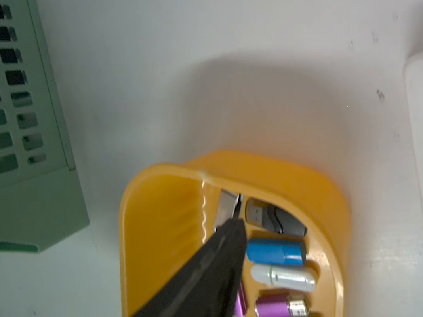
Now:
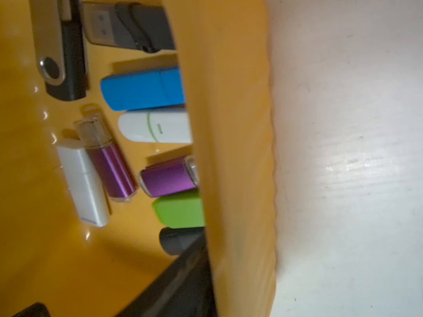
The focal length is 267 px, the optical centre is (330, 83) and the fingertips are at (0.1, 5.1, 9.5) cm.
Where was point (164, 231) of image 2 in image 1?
out of view
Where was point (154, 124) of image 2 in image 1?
[274, 274]
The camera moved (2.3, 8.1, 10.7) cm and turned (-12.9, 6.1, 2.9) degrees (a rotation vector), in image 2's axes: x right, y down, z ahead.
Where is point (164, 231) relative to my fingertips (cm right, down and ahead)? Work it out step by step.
Same point in image 1: out of view, so can't triangulate
Depth ~ 16.1 cm
Right of the camera ~ -10.1 cm
Down from the camera ~ 8.4 cm
From the fingertips = (right, down, depth) - fingertips = (-10.1, 8.4, 16.1) - (0.1, 5.1, 9.5) = (-10.2, 3.3, 6.6) cm
Is that point where the fingertips would close? no
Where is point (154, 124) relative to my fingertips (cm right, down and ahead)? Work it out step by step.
Same point in image 1: (274, 274)
Lens distortion: small
With the camera's turn undone = (274, 274) rotated by (12.9, -6.1, -2.9) degrees = (260, 201)
Parallax in x = 260 - 154 = 106 px
Pixels from centre = 260 - 330 = -70 px
Depth = (focal length * move right - pixels from centre * move ahead) / parallax = (267 * 2.3 - (-70) * 10.7) / 106 = (614.1 - (-749)) / 106 = 1363.1 / 106 = 12.9 cm
Right of the camera = (x - centre x) * depth / focal length = (154 - 330) * 12.9 / 267 = -8.5 cm
Down from the camera = (y - centre y) * depth / focal length = (124 - 83) * 12.9 / 267 = 2.0 cm
From the fingertips = (right, down, depth) - fingertips = (-8.5, 2.0, 12.9) - (0.1, 5.1, 9.5) = (-8.6, -3.1, 3.4) cm
Is that point where the fingertips would close? no
